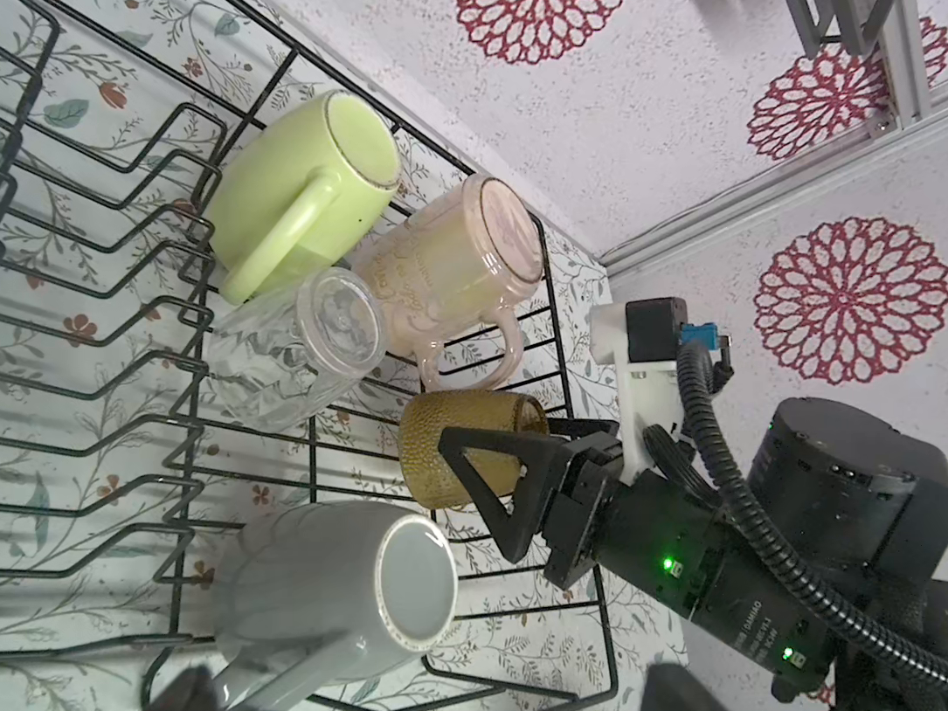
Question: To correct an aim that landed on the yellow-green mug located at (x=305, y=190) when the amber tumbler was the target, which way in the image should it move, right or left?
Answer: Right.

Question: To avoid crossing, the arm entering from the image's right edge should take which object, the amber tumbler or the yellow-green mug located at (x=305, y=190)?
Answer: The amber tumbler.

